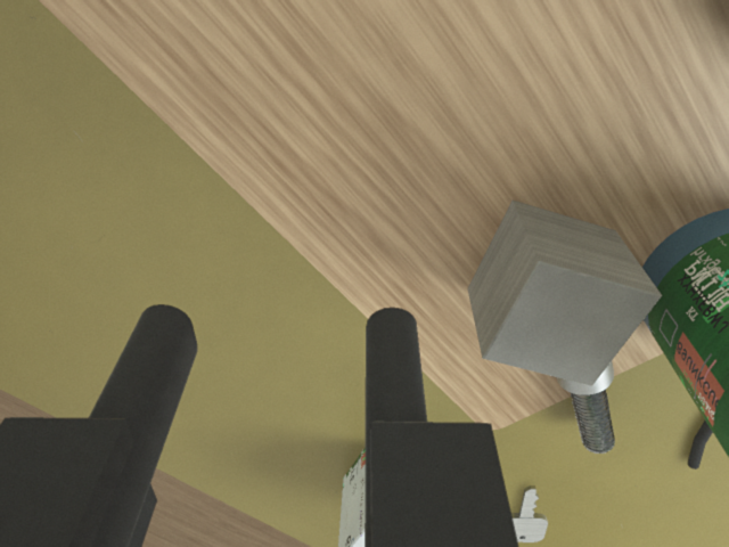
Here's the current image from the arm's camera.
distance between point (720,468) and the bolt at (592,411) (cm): 11.5
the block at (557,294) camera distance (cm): 18.0
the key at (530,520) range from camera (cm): 32.7
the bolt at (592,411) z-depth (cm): 24.8
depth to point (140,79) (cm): 19.0
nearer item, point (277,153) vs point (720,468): point (277,153)
